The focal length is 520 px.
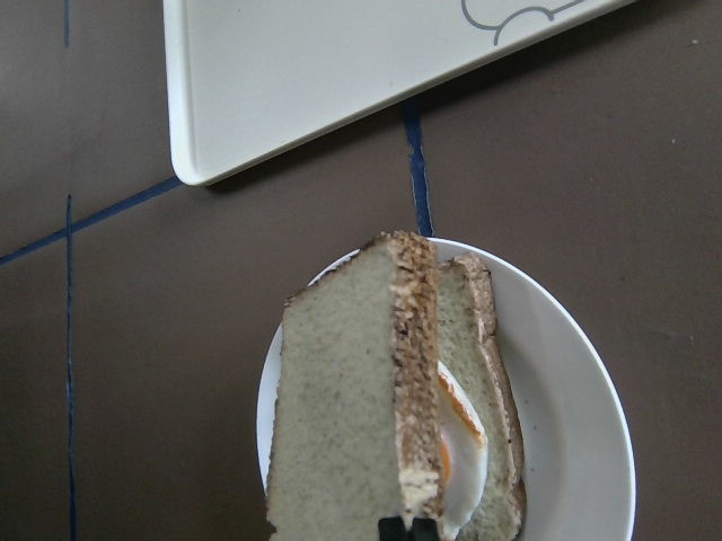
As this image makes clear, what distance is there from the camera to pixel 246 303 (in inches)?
14.47

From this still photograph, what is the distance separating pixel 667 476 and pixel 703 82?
6.53 inches

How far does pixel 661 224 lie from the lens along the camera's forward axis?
0.737ft

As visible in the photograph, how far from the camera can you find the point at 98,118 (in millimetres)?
509

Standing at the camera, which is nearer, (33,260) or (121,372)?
(121,372)

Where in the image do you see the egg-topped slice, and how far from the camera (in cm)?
[496, 395], 21.7 cm

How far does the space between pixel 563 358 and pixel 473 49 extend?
0.171 metres

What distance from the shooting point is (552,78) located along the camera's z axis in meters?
0.258

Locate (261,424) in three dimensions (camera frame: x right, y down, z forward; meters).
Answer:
(-0.059, 0.091, 0.305)

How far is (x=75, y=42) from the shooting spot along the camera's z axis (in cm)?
55.5

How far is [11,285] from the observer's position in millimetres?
587

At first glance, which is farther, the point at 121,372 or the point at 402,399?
the point at 121,372

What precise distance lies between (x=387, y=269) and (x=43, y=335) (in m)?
0.506

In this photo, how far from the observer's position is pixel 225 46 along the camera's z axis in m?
0.409

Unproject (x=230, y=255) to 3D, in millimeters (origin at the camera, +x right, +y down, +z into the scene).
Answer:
(-96, -10, 381)

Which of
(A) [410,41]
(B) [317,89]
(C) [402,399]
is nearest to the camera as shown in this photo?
(C) [402,399]

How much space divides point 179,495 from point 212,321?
132 millimetres

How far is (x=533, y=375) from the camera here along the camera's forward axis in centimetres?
22.9
